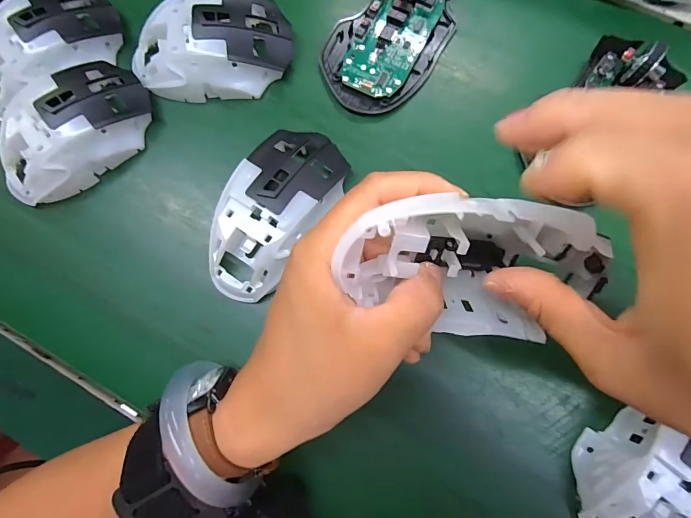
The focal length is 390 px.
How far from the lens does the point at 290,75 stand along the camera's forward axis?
0.275 m

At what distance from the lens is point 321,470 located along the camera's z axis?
0.231m

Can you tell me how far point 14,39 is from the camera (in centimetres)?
25.0

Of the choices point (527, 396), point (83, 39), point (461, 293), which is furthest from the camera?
point (83, 39)

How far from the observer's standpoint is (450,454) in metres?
0.241

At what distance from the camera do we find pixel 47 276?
0.258 metres

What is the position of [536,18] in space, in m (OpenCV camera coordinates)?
(0.146, -0.185, 0.306)

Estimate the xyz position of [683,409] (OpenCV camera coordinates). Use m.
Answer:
(0.106, 0.047, 0.127)

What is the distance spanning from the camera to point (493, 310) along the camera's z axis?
0.186 meters

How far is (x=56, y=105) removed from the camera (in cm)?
23.7

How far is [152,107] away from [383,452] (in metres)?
0.279

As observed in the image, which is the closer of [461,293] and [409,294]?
[409,294]

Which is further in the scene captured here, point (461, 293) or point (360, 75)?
point (360, 75)

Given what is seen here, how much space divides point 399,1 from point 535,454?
0.303m

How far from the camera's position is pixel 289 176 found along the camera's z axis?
22.6 centimetres

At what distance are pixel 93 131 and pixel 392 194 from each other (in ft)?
0.689

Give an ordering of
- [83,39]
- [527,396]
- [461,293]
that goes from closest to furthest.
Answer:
[461,293], [527,396], [83,39]

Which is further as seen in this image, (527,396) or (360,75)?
(360,75)

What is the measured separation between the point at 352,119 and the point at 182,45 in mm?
121

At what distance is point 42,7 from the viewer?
0.830 feet

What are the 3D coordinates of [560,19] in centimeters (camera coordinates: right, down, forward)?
(16.1, -17.9, 30.0)

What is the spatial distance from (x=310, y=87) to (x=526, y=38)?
0.183m

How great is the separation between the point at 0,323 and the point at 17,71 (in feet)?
0.560
